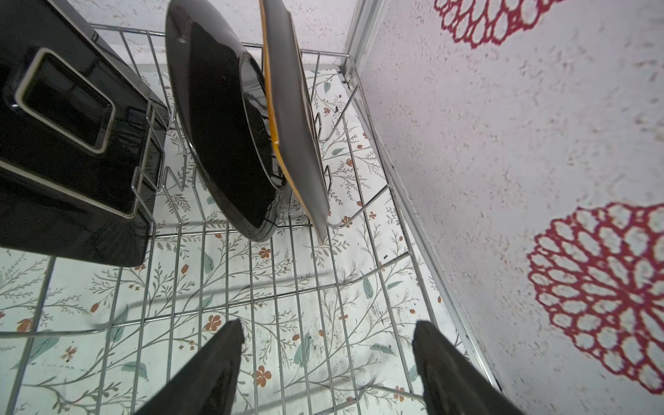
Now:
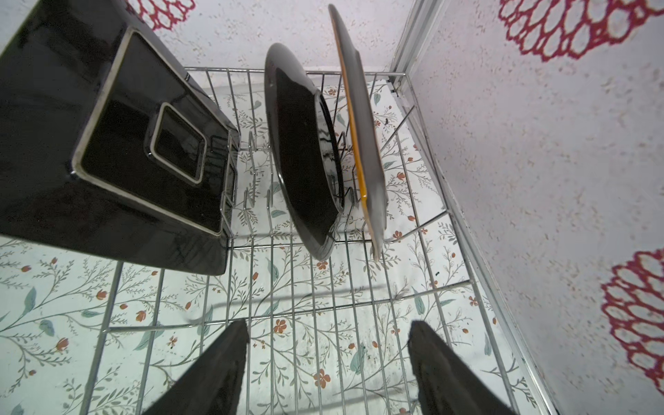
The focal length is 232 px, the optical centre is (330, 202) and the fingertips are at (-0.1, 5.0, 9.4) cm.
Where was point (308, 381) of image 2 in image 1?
[245, 381]
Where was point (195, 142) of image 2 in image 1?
[97, 106]
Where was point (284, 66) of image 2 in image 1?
[202, 21]
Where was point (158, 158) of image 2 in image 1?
[32, 113]
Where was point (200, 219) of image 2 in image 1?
[100, 196]
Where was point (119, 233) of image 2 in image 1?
out of view
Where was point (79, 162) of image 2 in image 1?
out of view
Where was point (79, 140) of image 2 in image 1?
out of view
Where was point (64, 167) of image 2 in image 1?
out of view
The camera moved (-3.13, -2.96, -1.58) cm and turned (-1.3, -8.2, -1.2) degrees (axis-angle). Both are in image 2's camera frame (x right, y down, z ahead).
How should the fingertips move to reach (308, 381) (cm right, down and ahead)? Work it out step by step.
Same point in image 1: (245, 381)
Lens distortion: small
Corrected for the turn = (245, 381) rotated by (1.3, 8.2, 1.2) degrees = (279, 364)
Parallax in x = 279 − 308 = -29 px
Pixels from centre = 279 − 330 = -51 px
Depth = (focal length × move right − pixels from centre × move ahead) / parallax = (232 × (-3.13) − (-51) × (-1.58)) / (-29) = (-726.16 − 80.58) / (-29) = -806.74 / (-29) = 27.8 cm
Right of the camera ≈ -2.6 cm
Down from the camera ≈ 20.1 cm
From the fingertips = (right, down, depth) − fingertips = (-2.6, 20.1, 27.8) − (-0.1, 5.0, 9.4) = (-2.5, 15.1, 18.4) cm
If I closed now, would that point be between the fingertips? no
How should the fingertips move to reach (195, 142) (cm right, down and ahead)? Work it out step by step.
Same point in image 1: (97, 106)
Lens distortion: small
Corrected for the turn = (97, 106) rotated by (1.3, 8.2, 1.2) degrees = (156, 107)
Parallax in x = 156 − 195 = -39 px
Pixels from centre = 156 − 330 = -174 px
Depth = (focal length × move right − pixels from centre × move ahead) / parallax = (232 × (-3.13) − (-174) × (-1.58)) / (-39) = (-726.16 − 274.92) / (-39) = -1001.08 / (-39) = 25.7 cm
Right of the camera ≈ -15.0 cm
Down from the camera ≈ -6.2 cm
From the fingertips = (right, down, depth) − fingertips = (-15.0, -6.2, 25.7) − (-0.1, 5.0, 9.4) = (-14.9, -11.2, 16.3) cm
If I closed now, would that point be between the fingertips? no
